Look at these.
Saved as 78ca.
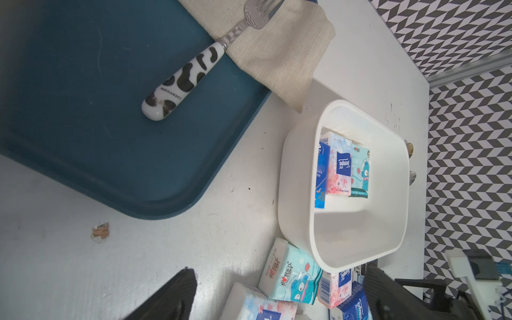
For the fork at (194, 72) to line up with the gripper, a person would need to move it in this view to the right.
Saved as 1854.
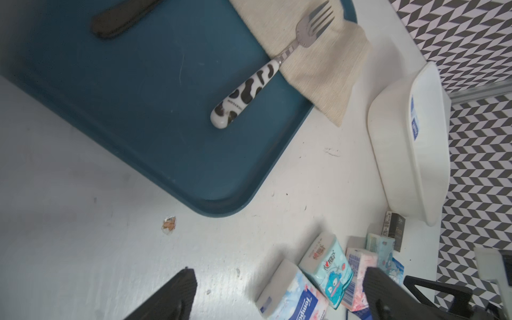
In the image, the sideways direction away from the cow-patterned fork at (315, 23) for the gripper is left.
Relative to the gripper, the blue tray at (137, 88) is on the left.
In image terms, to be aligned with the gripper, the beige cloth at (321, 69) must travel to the left.
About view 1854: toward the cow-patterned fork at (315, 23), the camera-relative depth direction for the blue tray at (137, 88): farther
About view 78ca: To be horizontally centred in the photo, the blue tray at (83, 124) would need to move right.
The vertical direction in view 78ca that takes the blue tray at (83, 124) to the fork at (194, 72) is up.
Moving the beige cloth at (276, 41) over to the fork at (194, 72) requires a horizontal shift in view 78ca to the left.
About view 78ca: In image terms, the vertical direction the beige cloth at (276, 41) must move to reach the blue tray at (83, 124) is down.
